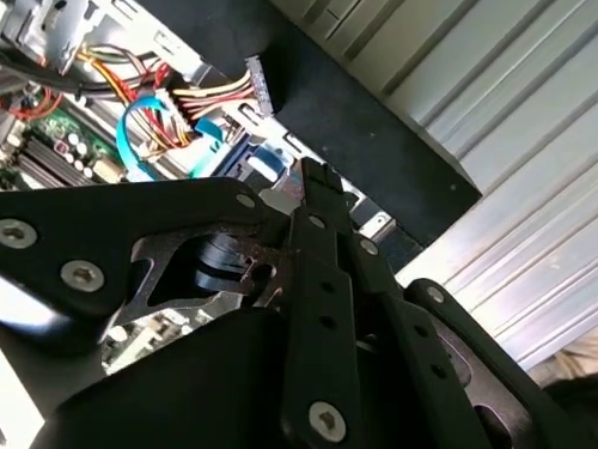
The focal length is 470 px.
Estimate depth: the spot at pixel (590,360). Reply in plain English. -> I'd say 695 millimeters.
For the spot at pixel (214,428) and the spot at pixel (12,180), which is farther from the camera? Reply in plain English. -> My answer is the spot at pixel (12,180).
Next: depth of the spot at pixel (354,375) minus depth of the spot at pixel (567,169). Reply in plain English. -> -307 millimeters, approximately.
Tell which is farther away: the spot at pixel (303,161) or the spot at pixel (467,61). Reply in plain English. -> That would be the spot at pixel (467,61).
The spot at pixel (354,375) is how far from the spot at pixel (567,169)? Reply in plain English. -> About 376 millimeters.
